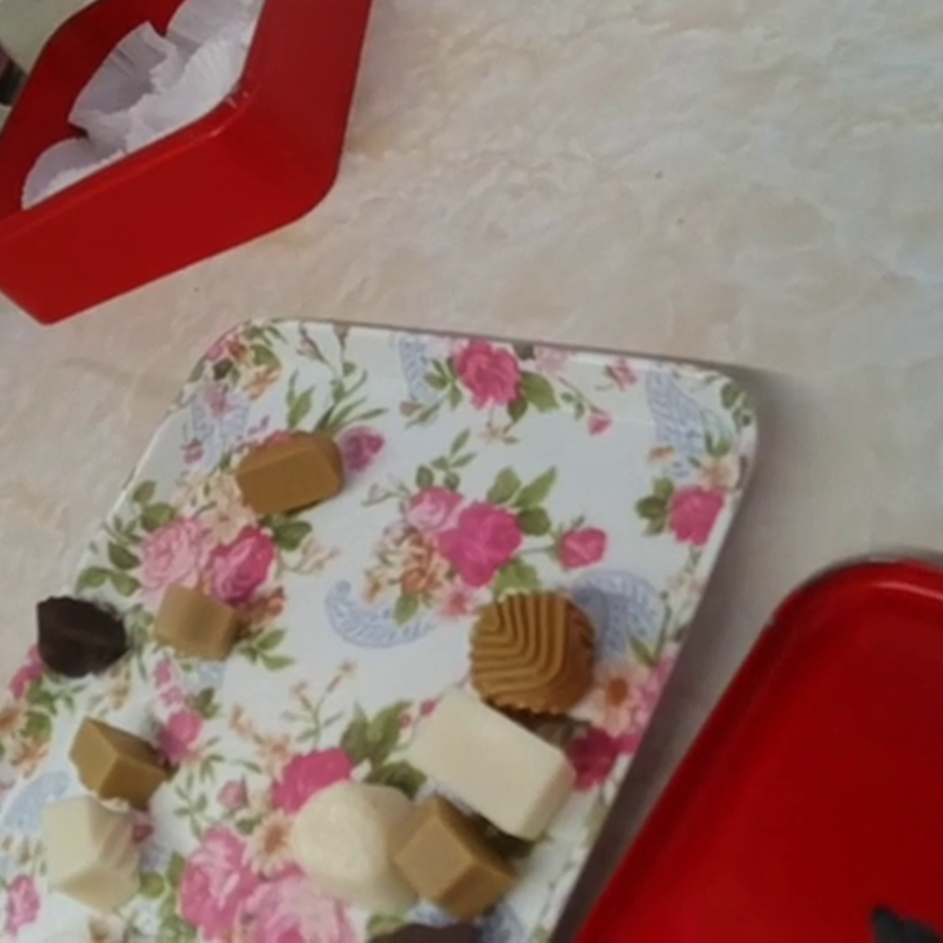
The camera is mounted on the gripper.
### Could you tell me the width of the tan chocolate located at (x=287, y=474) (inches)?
approx. 0.9 inches

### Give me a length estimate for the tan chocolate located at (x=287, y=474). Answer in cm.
approx. 3.3 centimetres

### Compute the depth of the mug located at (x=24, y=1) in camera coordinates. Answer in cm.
approx. 60.1 centimetres

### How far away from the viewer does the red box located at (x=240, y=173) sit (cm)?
approx. 42.1 centimetres

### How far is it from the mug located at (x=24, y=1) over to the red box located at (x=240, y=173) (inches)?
approx. 10.8 inches

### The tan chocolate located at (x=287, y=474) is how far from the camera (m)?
approx. 0.330 metres

